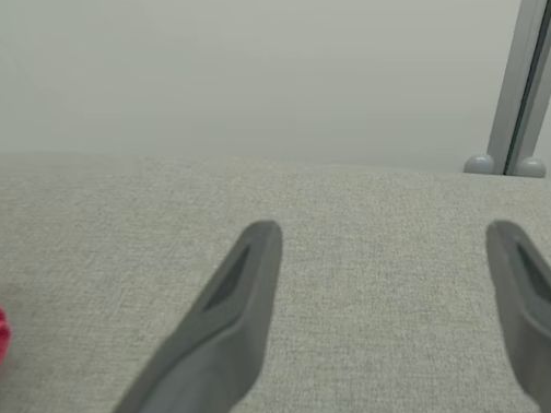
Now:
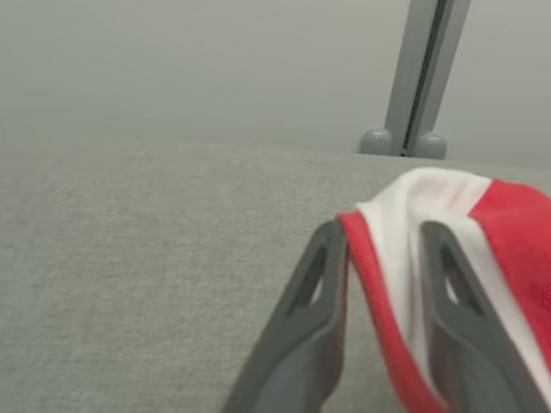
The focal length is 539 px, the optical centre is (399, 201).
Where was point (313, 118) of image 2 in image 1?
[422, 145]
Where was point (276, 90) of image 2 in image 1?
[390, 120]
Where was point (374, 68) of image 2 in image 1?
[478, 99]
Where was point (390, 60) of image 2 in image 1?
[493, 92]
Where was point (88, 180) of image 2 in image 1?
[268, 191]
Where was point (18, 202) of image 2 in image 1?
[221, 207]
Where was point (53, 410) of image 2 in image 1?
[278, 351]
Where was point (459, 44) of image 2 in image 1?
out of view
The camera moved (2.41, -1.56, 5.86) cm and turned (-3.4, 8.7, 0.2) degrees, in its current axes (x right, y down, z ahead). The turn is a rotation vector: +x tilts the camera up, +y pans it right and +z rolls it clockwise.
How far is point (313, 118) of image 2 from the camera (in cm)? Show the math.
Match in image 1: (422, 145)
Lens distortion: small
Without the rotation = (422, 145) rotated by (3.4, -8.7, -0.2) degrees = (339, 112)
Parallax in x = 339 - 313 = 26 px
Pixels from centre = 339 - 399 = -60 px
Depth = (focal length · move right - pixels from centre · move ahead) / parallax = (539 · 2.41 - (-60) · 5.86) / 26 = (1298.99 - (-351.6)) / 26 = 1650.59 / 26 = 63.5 cm
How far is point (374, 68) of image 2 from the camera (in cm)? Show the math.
Match in image 1: (478, 99)
Lens distortion: small
Without the rotation = (478, 99) rotated by (3.4, -8.7, -0.2) degrees = (396, 67)
Parallax in x = 396 - 374 = 22 px
Pixels from centre = 396 - 399 = -3 px
Depth = (focal length · move right - pixels from centre · move ahead) / parallax = (539 · 2.41 - (-3) · 5.86) / 22 = (1298.99 - (-17.58)) / 22 = 1316.57 / 22 = 59.8 cm
